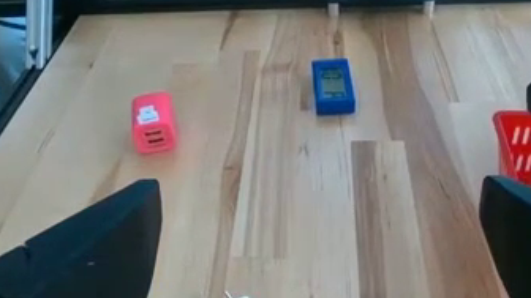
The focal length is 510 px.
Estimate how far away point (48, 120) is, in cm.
48.2
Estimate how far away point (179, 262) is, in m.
0.357
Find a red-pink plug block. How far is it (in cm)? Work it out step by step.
Pixel: (155, 133)
Opposite edges: (148, 93), (157, 152)
Size in the image = √((157 − 148)² + (152 − 93)²) = 60 px
Actual size ≈ 5.2 cm
Depth = focal length × actual size / size in the image = 510 × 5.2 / 60 = 44.2 cm
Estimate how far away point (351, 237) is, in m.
0.364
